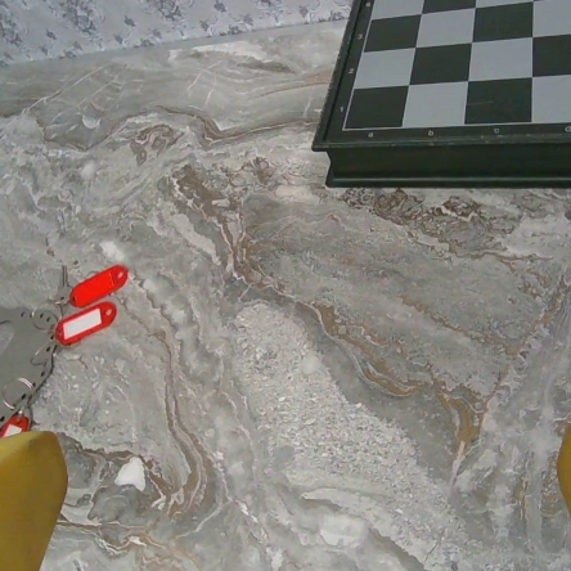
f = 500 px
Relative to the gripper, is the chessboard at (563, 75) on the left? (Y/N)
N
Is the silver curved plate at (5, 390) inside 17 cm of the manipulator's finger tips? (Y/N)
N
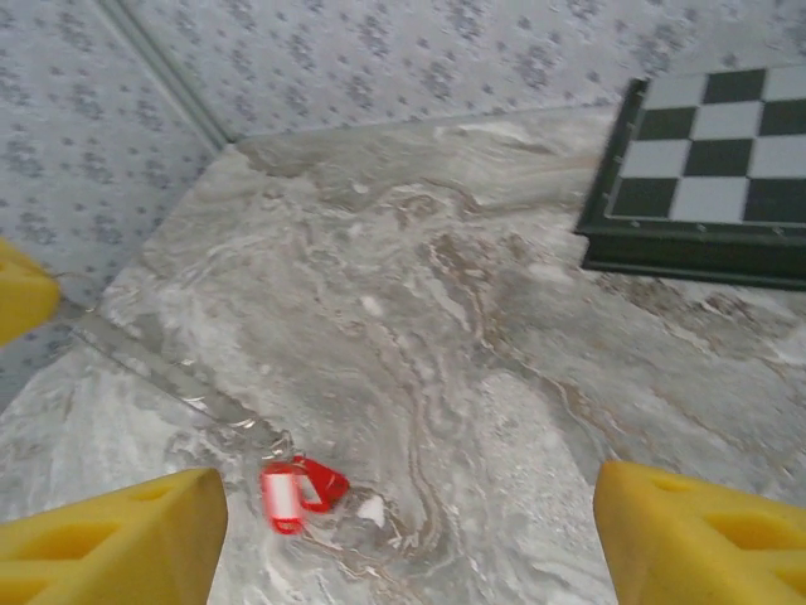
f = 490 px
Relative to the gripper, is the chessboard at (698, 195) on the left? (Y/N)
N
